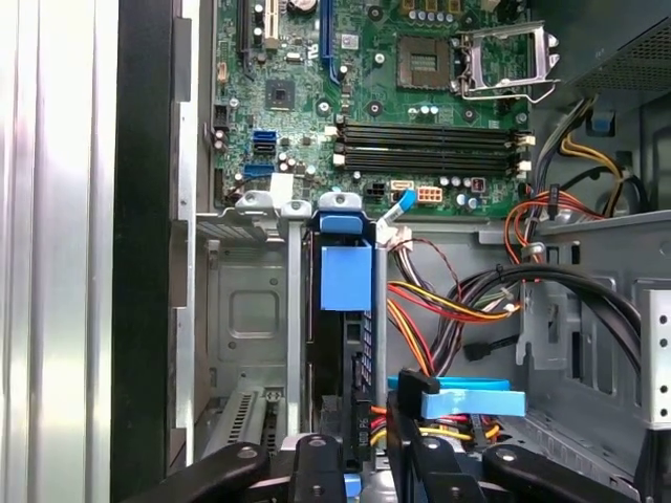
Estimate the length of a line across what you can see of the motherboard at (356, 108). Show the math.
Real span ≈ 24.0 cm
Edge pixels: (214, 108), (527, 108)
Span in the image = 527 - 214 = 313 px
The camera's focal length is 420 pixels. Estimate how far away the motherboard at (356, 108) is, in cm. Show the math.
Distance = focal length * real span / span in the image = 420 * 24.0 / 313 = 32.2 cm
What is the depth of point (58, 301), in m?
0.30
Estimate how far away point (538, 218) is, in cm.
31.0
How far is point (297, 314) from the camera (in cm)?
16.9
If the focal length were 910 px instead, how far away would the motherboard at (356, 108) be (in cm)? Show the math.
Distance = focal length * real span / span in the image = 910 * 24.0 / 313 = 69.8 cm
